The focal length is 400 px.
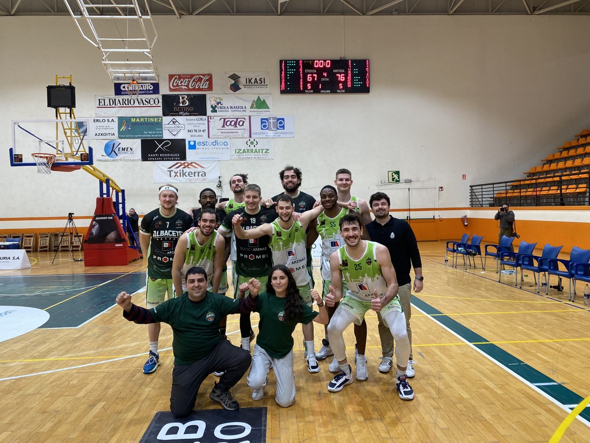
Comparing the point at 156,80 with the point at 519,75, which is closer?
the point at 156,80

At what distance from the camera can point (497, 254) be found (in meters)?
9.70

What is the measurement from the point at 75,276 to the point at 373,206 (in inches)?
382

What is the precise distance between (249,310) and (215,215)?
1.08 metres

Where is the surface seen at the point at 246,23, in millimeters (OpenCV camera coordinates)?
(-2142, -8701, 17484)

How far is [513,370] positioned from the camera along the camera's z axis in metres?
4.19

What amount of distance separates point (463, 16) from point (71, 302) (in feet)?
62.5

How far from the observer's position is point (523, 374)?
161 inches

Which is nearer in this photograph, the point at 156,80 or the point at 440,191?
the point at 156,80

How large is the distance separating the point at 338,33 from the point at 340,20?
1.83ft

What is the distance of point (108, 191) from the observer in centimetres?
1347

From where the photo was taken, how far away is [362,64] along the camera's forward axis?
17500mm

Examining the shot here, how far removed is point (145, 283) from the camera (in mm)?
9945

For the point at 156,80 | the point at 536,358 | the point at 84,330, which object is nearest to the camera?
the point at 536,358

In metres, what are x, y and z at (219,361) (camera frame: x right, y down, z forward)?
(-0.68, 1.26, 3.57)

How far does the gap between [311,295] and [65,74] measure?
1849cm

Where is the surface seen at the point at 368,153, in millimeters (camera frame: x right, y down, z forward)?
(3320, -3030, 17812)

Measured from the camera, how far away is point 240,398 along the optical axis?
3750 mm

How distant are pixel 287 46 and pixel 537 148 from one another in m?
12.3

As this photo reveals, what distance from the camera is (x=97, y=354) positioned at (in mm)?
4980

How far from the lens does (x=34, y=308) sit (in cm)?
736

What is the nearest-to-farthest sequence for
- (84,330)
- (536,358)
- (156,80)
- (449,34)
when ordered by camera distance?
(536,358)
(84,330)
(156,80)
(449,34)
